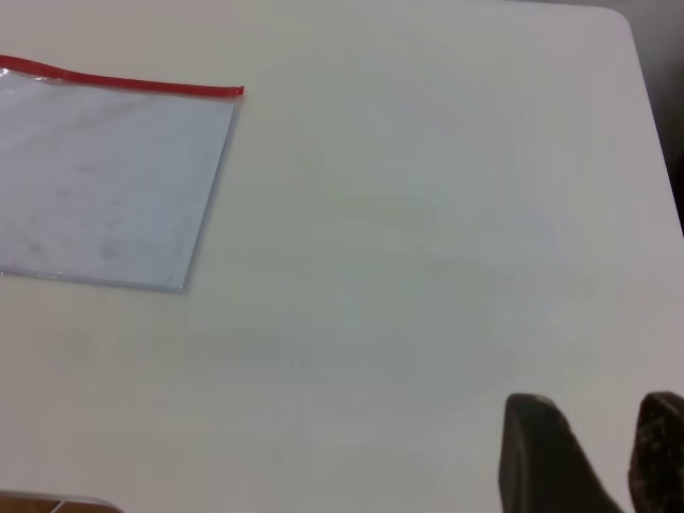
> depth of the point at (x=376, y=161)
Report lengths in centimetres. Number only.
61.1
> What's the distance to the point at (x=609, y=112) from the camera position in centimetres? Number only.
65.0
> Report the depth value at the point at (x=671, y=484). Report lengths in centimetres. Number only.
11.4
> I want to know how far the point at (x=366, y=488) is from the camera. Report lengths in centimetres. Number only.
45.0
